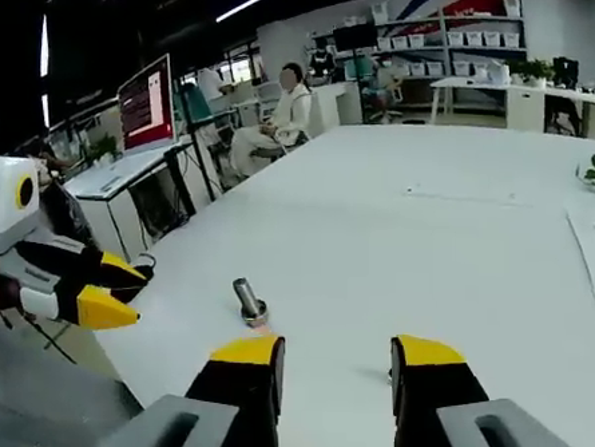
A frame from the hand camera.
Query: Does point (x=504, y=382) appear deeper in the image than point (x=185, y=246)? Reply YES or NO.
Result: NO
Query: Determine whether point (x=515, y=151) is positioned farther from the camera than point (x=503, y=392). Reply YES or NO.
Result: YES
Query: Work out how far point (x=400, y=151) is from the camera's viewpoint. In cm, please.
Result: 78.2 centimetres
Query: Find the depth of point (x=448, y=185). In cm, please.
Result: 54.1 centimetres
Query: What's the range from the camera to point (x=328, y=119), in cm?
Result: 376.2 centimetres
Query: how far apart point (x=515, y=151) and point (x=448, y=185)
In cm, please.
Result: 33.7 centimetres
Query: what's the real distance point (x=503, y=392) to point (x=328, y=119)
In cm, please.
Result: 394.0 centimetres
